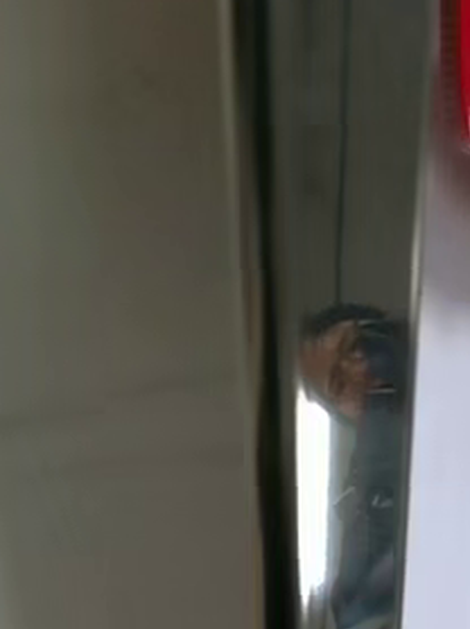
camera depth of the point at [71, 265]: 11.8 centimeters
the point at [188, 340] camera distance: 13.0 centimeters
farther item, the point at [109, 286] vs the point at [450, 225]: The point at [450, 225]
dist the point at [71, 265] to the point at [450, 225]: 6.2 centimeters
distance from the point at [96, 308] to the point at [109, 286]: 0.4 centimeters
